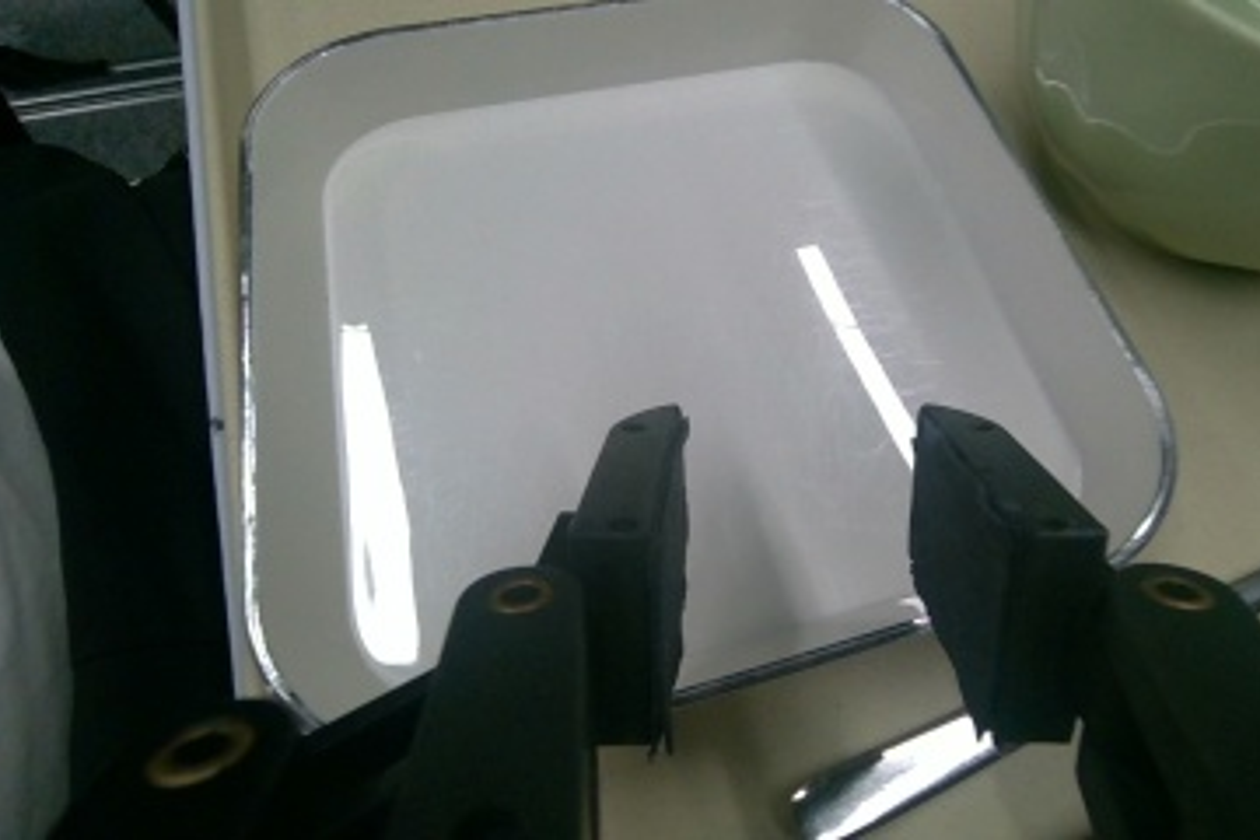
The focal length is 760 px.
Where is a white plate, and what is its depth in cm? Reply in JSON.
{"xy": [607, 211], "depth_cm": 17.2}
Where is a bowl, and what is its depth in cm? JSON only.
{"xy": [1258, 124], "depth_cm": 11.9}
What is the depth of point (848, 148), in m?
0.18
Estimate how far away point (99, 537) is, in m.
0.21
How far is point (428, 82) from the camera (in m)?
0.19
